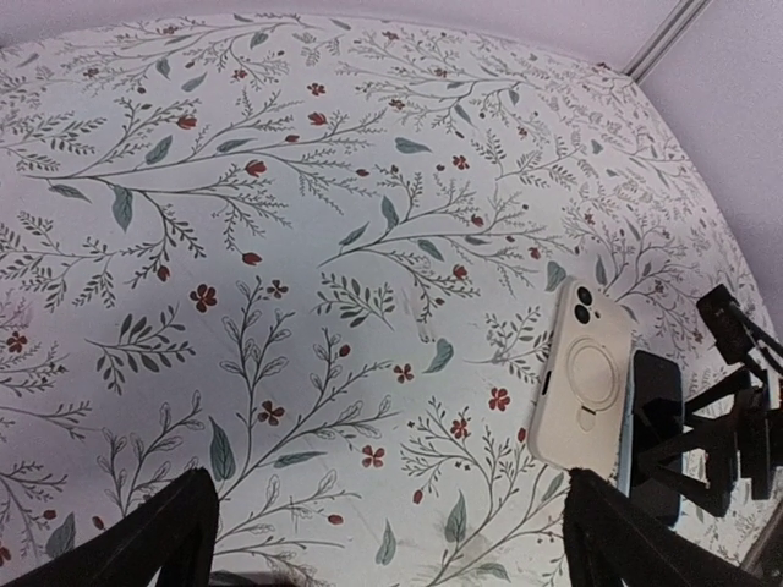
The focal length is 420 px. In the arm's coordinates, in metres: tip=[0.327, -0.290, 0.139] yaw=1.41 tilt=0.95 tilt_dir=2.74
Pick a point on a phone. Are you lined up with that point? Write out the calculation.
Phone: at (578, 416)
Where the gripper would land if it went straight down: (311, 488)
Offset right in the image ~ 0.180 m
Offset up in the image ~ 0.041 m
Image right, in the arm's axes = (cos(yaw), sin(yaw)) = (cos(1.41), sin(1.41)) = (0.160, 0.987)
Image up, in the arm's axes = (-sin(yaw), cos(yaw)) = (-0.987, 0.160)
Move = offset right * image right + offset up * image up = 0.180 * (0.160, 0.987) + 0.041 * (-0.987, 0.160) = (-0.012, 0.184) m
Target = tip + move = (0.327, -0.290) + (-0.012, 0.184) = (0.315, -0.106) m
Length of the move = sqrt((-0.012)**2 + 0.184**2) = 0.184 m
Lined up (within 0.02 m)? 0.184 >= 0.02, so no
